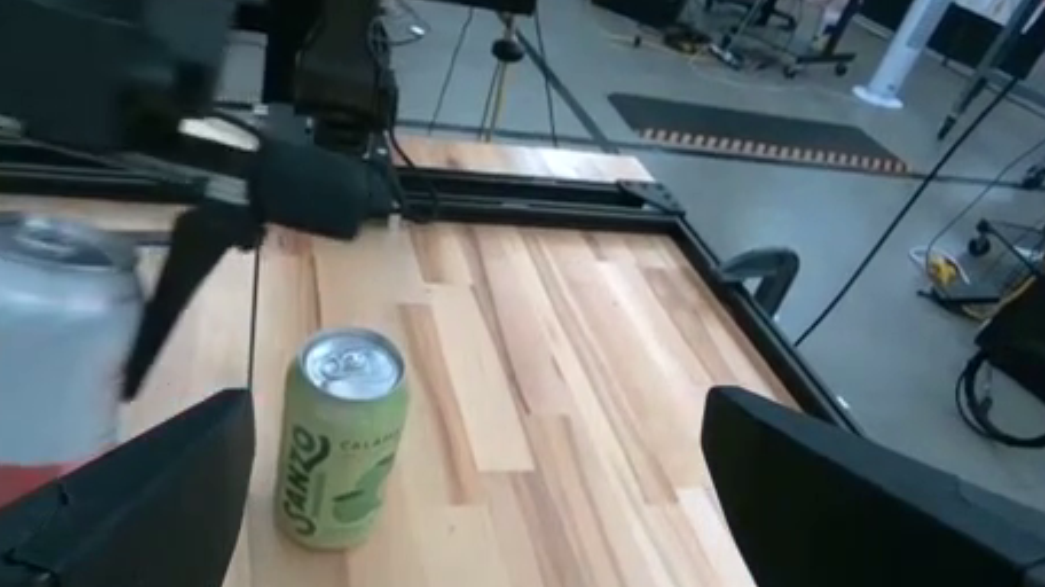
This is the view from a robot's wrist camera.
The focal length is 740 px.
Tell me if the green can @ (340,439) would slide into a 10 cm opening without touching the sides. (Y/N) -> Y
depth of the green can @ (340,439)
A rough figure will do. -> 37 cm
